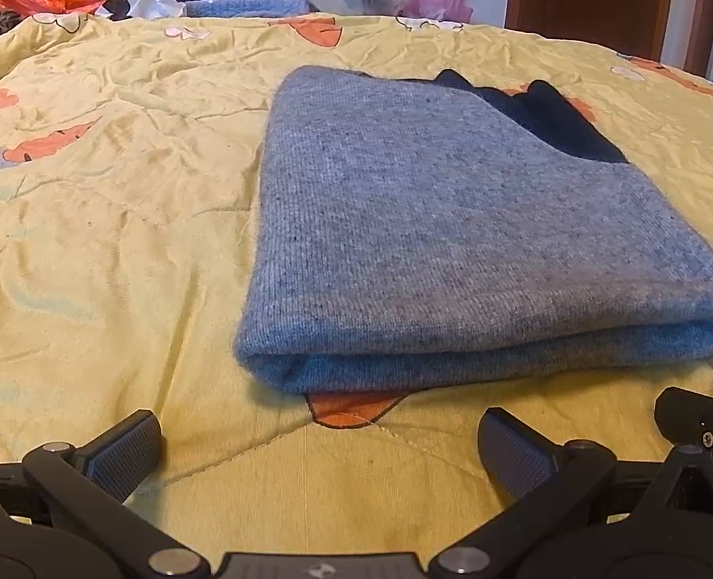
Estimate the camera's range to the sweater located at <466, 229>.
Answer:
About 19.6 centimetres from the camera.
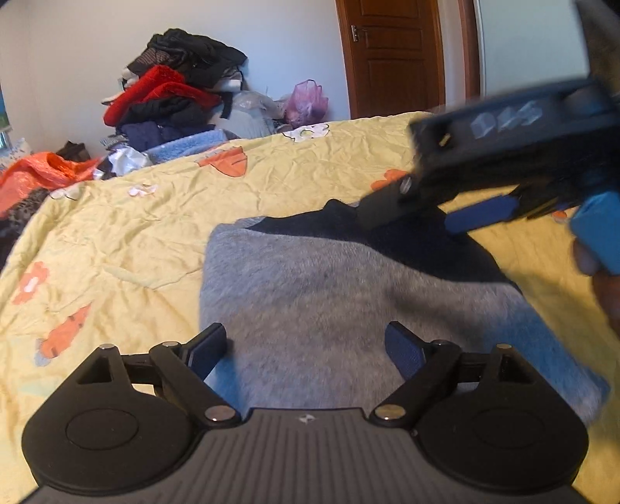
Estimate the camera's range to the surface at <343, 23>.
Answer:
About 168.5 centimetres from the camera.
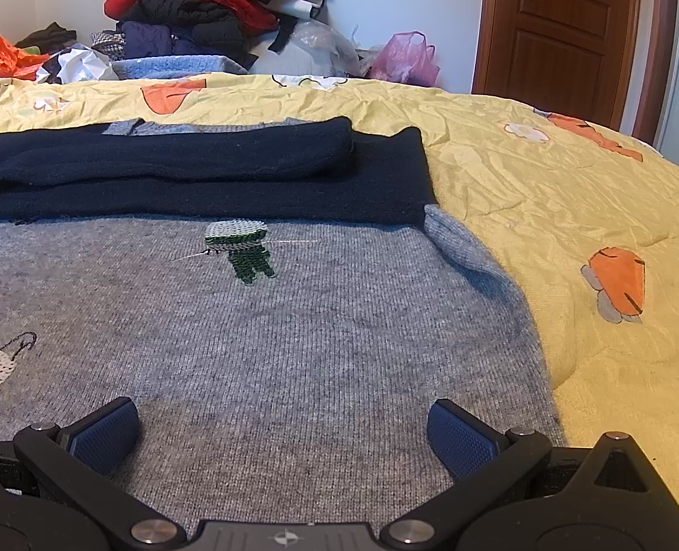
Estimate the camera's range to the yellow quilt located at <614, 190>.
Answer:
About 36.7 centimetres from the camera.
